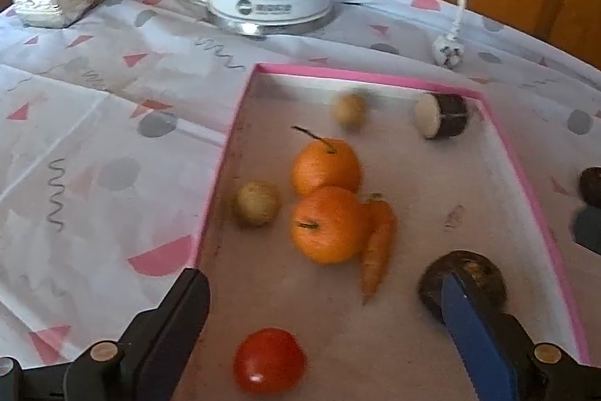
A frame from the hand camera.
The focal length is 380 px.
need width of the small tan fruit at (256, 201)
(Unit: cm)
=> 2.5
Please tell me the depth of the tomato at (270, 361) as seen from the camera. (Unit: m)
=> 0.136
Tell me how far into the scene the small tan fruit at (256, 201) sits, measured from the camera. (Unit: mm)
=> 196
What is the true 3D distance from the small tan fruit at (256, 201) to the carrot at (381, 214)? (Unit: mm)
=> 66
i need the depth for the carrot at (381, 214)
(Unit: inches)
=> 7.9
